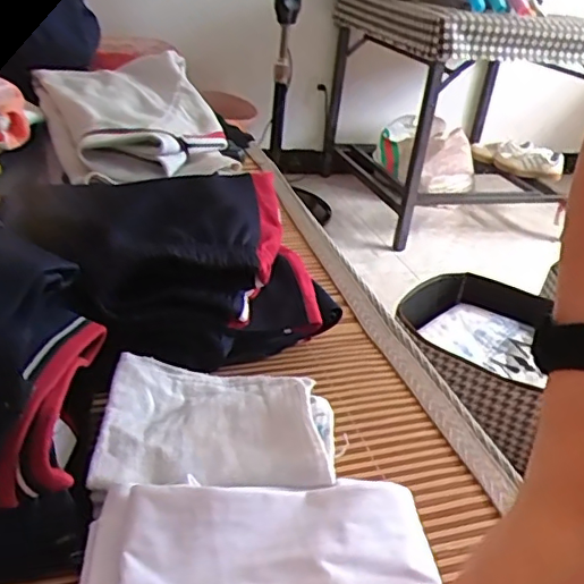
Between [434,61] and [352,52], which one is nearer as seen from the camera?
[434,61]

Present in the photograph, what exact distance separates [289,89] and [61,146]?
4.997 feet

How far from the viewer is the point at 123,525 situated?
1.086ft

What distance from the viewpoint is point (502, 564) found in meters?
0.268

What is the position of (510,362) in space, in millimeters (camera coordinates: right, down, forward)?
(434, 139, 1268)

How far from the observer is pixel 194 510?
1.100 feet

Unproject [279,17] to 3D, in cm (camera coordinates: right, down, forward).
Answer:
(-3.8, -83.1, 194.9)

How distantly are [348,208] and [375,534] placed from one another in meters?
2.186

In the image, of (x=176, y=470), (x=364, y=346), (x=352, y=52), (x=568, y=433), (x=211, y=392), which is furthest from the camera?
(x=352, y=52)

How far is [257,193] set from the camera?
56.0 centimetres

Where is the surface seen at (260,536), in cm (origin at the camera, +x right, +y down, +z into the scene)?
(-1.7, 13.0, 34.0)

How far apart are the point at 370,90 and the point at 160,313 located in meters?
2.158

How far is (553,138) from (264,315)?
7.751 ft

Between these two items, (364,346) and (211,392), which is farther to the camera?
(364,346)

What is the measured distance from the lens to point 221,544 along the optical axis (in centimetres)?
33.2

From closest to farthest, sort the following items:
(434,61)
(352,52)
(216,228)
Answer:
(216,228) → (434,61) → (352,52)

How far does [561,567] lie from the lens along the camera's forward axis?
9.99 inches

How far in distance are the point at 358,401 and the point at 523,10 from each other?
1.617 metres

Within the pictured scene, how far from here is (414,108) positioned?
2668 mm

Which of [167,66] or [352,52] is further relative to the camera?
[352,52]

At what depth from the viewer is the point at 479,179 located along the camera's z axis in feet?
8.284

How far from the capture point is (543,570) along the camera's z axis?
0.841 feet

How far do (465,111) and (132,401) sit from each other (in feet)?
7.204
